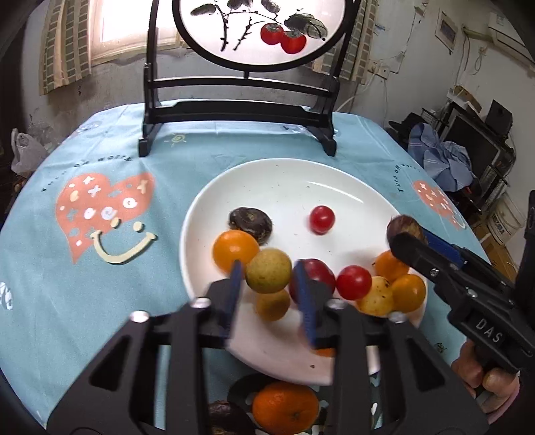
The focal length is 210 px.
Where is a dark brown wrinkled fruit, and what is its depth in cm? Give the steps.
Position in the image: (251, 221)
Endpoints: (231, 211), (271, 233)
Size in the image = sqrt((271 - 231)**2 + (233 - 211)**2) = 46 px
Physical size ~ 4.2 cm
Depth = focal length * physical size / size in the image = 210 * 4.2 / 46 = 19.2 cm
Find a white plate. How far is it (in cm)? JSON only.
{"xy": [285, 187], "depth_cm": 26.2}
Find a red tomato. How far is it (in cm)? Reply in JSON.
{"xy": [353, 281], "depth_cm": 13.9}
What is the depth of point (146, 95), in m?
0.26
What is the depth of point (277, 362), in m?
0.11
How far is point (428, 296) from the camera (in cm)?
18.2
